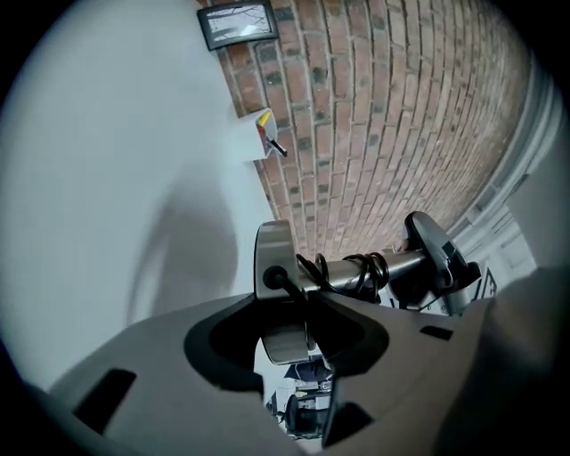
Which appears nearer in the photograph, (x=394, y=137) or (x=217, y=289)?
(x=217, y=289)

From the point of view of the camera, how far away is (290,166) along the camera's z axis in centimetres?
42.9

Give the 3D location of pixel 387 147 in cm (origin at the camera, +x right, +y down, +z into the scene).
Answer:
(35.9, -28.2, 36.3)

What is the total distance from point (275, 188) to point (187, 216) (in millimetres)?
401

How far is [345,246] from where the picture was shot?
0.933 metres

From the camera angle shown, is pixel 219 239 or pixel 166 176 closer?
pixel 166 176

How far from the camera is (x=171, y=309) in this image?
0.088 m

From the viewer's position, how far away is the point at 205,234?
0.158 metres

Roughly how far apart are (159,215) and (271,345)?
5.58 inches

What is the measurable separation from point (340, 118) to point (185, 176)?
41.0 cm

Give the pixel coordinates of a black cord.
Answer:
[362,275]

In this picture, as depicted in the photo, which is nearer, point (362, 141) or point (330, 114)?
point (330, 114)

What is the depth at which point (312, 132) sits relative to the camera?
341 millimetres

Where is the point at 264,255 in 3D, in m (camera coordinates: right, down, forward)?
(-0.015, 0.019, 0.091)

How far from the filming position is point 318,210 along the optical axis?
0.615 metres

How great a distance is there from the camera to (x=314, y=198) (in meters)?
0.553

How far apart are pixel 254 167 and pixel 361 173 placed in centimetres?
39.2

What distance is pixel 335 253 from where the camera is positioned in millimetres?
1022
